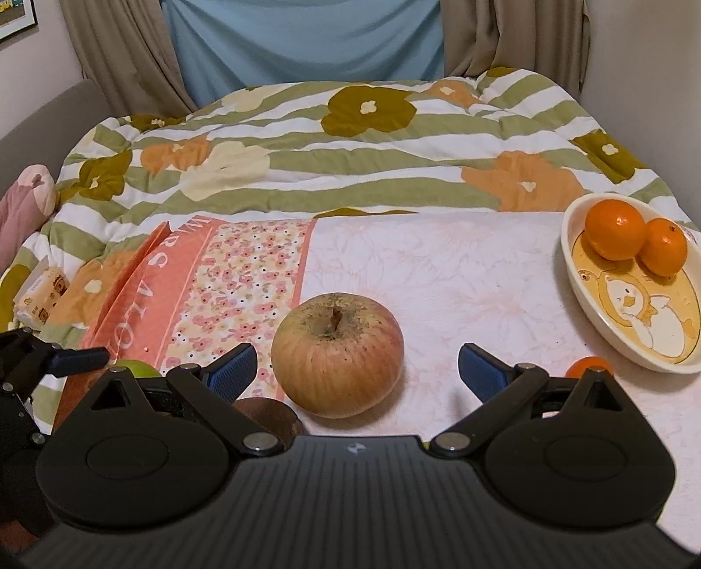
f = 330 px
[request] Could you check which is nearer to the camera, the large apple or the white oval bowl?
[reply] large apple
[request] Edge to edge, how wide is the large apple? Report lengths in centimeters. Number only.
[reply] 7.0
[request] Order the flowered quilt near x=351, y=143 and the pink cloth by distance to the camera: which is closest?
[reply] pink cloth
